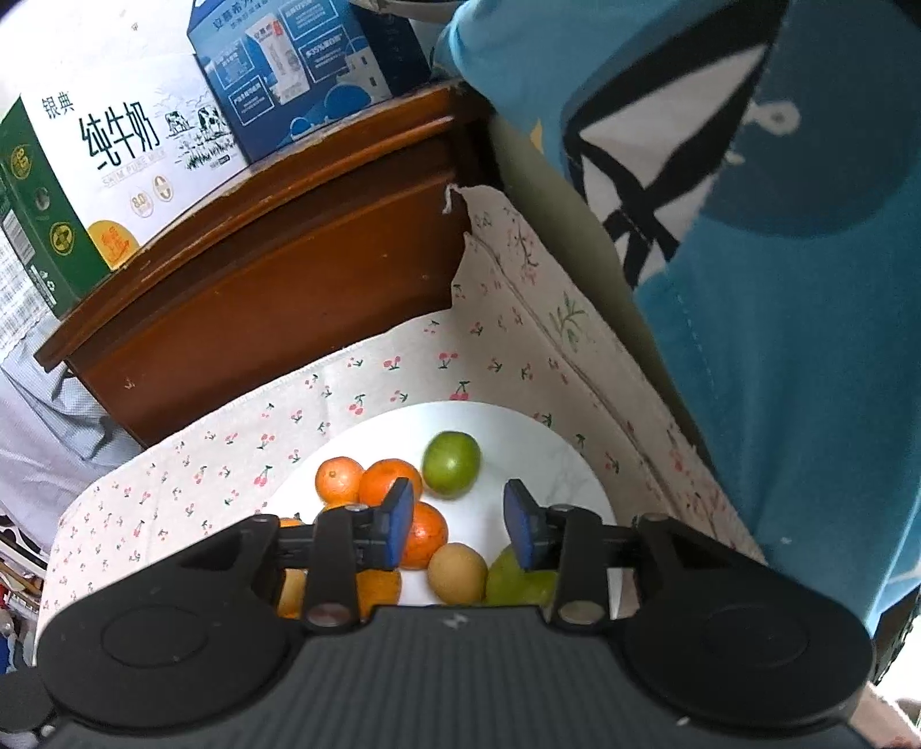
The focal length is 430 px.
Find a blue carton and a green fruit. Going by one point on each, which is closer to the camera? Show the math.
Blue carton: at (286, 68), depth ≈ 36.4 cm
Green fruit: at (452, 456), depth ≈ 20.5 cm
Compare the depths: 20.5 < 36.4
Answer: green fruit
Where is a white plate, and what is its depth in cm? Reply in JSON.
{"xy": [519, 448], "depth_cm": 21.9}
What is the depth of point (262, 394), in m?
0.350
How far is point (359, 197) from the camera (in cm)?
27.8
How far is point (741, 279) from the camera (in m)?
0.067
